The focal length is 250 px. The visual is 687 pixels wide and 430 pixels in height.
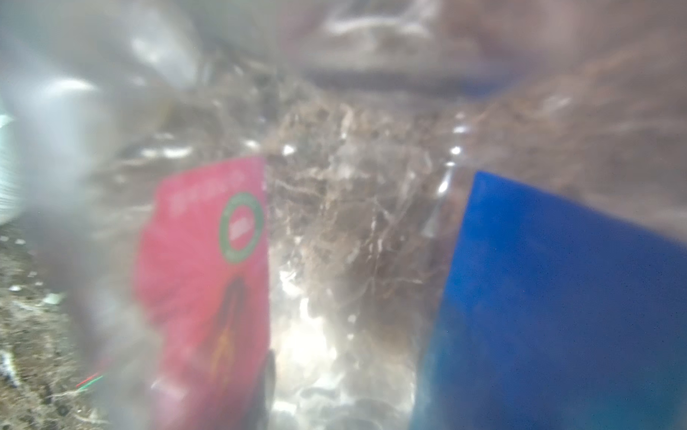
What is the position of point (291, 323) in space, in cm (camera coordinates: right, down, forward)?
(-3.4, 6.7, 16.3)

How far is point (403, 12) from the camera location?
0.17 m

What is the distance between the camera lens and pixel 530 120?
153 millimetres

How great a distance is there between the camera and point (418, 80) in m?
0.16

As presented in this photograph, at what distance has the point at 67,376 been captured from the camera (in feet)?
0.60

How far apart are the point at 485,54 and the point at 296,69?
123 mm

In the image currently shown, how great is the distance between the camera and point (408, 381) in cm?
7.3

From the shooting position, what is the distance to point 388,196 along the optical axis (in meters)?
0.16

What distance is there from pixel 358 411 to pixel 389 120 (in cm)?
17.3

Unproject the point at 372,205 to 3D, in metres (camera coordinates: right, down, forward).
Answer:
(0.018, -0.005, 0.162)

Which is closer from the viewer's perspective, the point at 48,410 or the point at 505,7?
the point at 505,7

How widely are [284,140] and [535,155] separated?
0.16 meters

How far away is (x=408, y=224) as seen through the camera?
0.518ft

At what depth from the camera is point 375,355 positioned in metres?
0.15

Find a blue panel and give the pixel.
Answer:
(561, 308)

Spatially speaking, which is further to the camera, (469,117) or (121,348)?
(121,348)

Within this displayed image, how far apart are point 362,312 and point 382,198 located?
0.07 meters

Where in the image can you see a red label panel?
(206,284)
